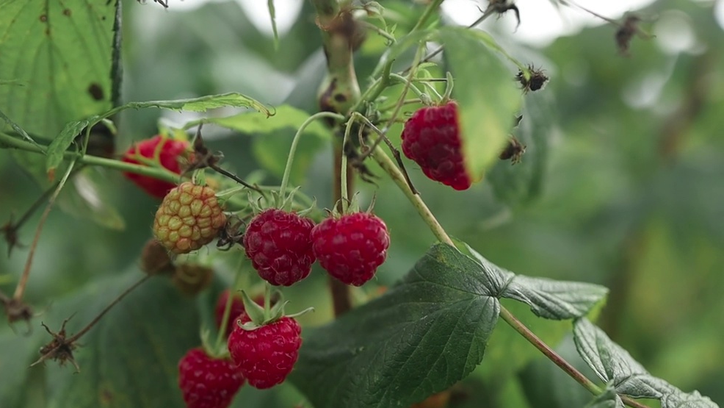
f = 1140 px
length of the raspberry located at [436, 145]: 20mm
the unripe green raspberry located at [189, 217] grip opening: 18mm
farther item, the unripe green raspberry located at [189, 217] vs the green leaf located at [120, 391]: the green leaf
